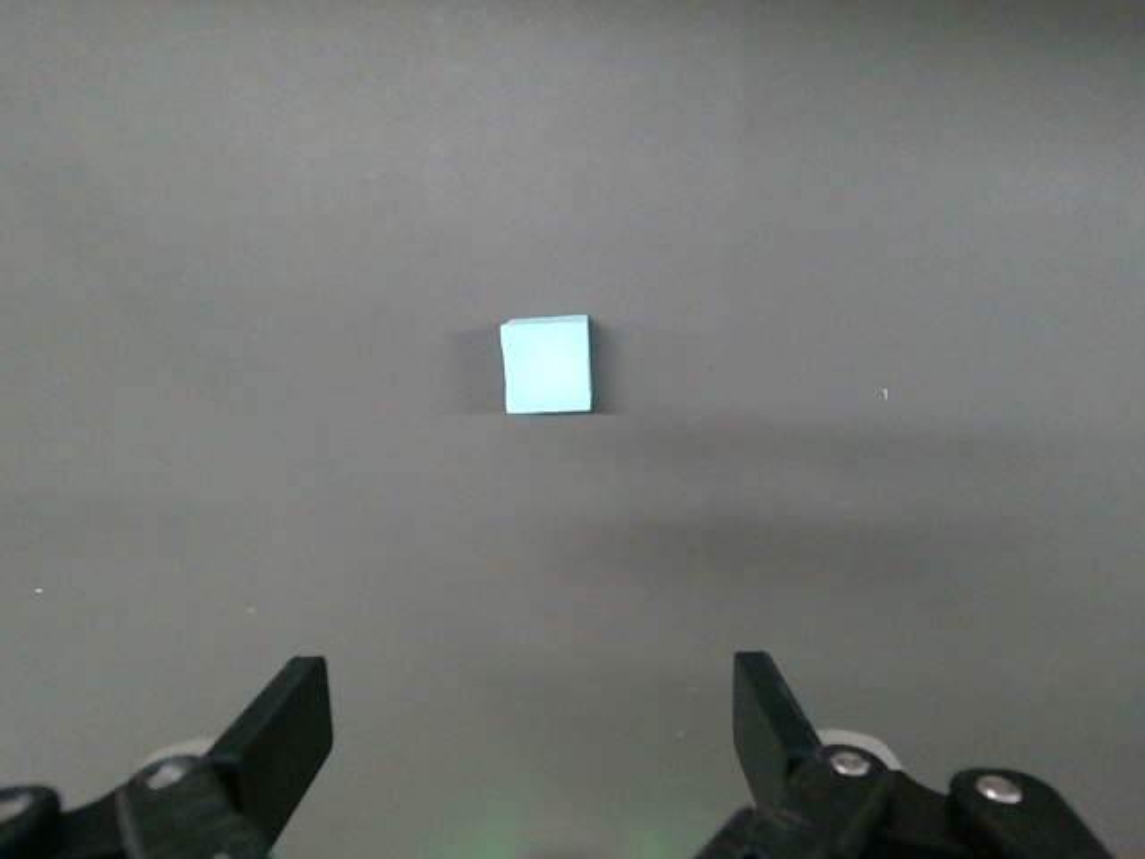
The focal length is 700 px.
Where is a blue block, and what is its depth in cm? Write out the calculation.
Location: (546, 348)
Opposite edges: (543, 317), (550, 411)
Span in the image = √((550 - 543)² + (411 - 317)²) = 94 px
Actual span ≈ 6.9 cm
Depth = focal length · actual span / span in the image = 700 · 6.9 / 94 = 51.4 cm
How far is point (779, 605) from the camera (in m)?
0.570
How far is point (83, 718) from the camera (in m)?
0.625
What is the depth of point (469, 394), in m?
0.538
